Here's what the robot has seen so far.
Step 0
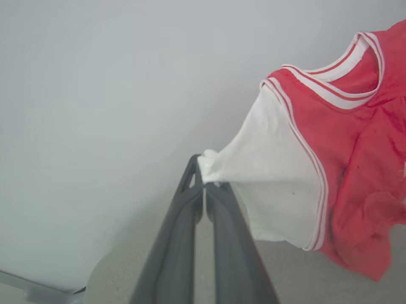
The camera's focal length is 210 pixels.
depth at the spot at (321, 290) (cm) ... 26.5
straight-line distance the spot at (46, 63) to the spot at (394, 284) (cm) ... 59.9
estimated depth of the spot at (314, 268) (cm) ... 28.5
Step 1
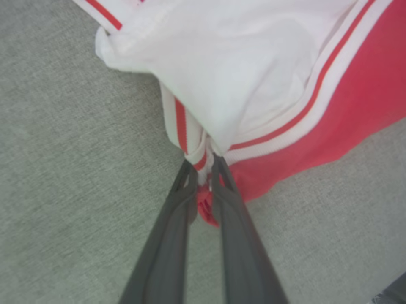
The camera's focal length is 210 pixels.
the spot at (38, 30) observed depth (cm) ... 10.8
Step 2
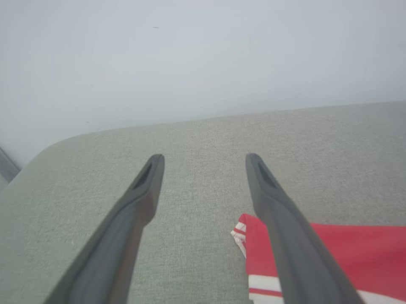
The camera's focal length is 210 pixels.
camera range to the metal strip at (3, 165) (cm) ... 72.4
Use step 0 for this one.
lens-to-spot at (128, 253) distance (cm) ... 44.5
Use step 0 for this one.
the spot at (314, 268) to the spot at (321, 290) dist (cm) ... 2.8
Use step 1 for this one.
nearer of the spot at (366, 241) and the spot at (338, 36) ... spot at (338, 36)
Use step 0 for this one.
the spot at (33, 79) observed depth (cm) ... 34.6
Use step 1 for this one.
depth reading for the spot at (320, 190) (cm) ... 12.7
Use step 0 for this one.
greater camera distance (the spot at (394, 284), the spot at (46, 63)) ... spot at (46, 63)
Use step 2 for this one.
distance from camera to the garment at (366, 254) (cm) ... 18.0
